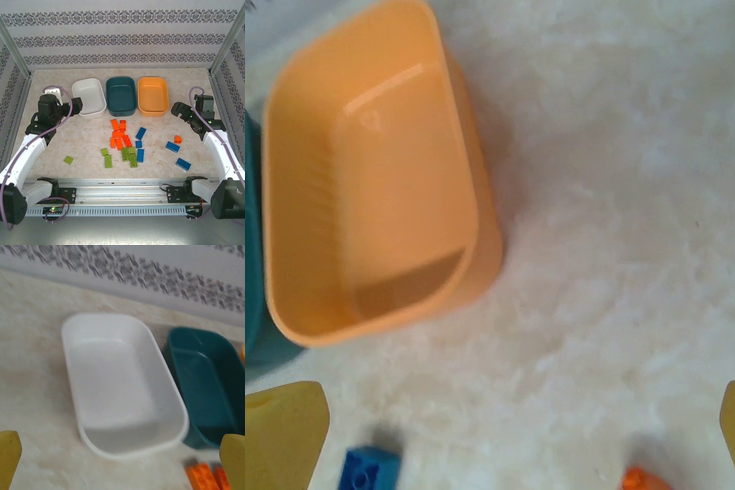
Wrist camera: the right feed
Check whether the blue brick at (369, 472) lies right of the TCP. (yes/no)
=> No
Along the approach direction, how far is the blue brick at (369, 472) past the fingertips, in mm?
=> 102 millimeters.
